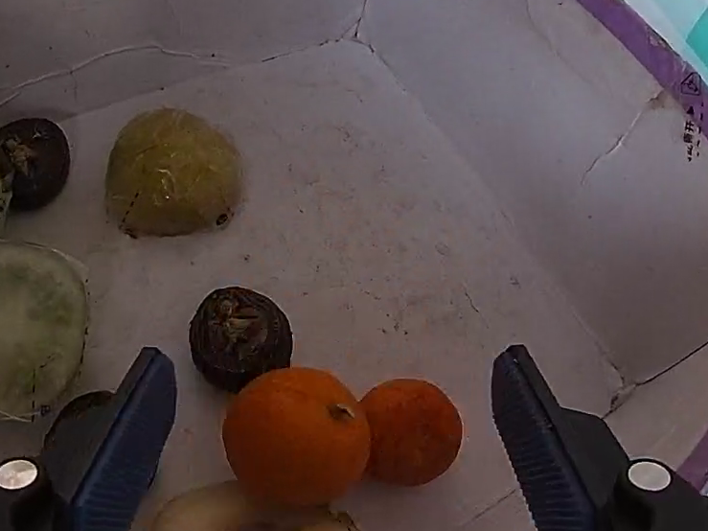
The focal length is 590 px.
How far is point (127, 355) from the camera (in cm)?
20.7
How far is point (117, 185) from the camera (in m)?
0.23
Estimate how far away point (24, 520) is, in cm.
6.4
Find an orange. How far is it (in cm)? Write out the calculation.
Location: (296, 429)
Edge pixels: (222, 436), (369, 436)
Apparent span = 369 - 222 = 147 px
Actual span: about 4.2 cm
Depth = focal length * actual span / apparent span = 590 * 4.2 / 147 = 16.9 cm
